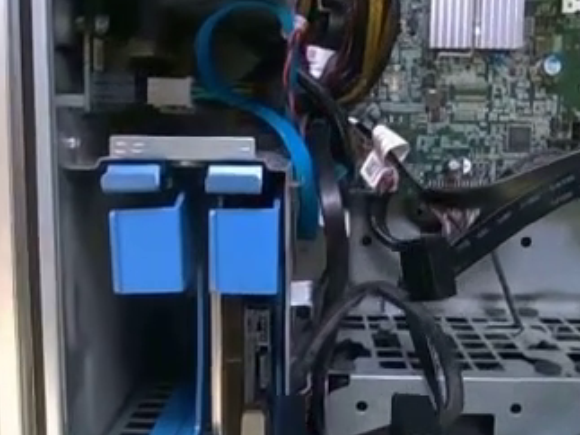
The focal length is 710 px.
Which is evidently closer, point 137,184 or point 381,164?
point 137,184

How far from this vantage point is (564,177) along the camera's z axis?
33.6 centimetres

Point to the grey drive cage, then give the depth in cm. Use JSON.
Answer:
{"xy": [507, 346], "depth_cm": 31.7}

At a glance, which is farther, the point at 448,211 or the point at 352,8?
the point at 448,211

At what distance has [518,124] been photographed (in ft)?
1.119

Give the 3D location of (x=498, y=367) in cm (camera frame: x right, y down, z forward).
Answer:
(8.5, 6.1, 28.9)

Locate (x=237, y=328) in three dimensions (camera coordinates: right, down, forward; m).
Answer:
(-0.016, 0.035, 0.225)

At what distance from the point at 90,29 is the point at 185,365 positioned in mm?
185

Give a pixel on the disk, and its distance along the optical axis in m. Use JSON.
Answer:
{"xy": [248, 250], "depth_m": 0.215}

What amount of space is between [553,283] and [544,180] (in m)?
0.061

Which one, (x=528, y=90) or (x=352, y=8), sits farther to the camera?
(x=528, y=90)

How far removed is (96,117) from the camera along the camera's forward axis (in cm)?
23.5

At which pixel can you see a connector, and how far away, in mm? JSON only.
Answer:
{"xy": [426, 268], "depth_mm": 154}

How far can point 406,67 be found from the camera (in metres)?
0.338

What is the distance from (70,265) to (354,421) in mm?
128

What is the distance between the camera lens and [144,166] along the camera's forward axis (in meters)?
0.214

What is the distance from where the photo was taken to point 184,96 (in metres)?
0.263

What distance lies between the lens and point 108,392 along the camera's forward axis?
275 millimetres

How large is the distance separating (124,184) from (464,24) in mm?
194

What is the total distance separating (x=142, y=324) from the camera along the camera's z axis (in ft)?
1.047
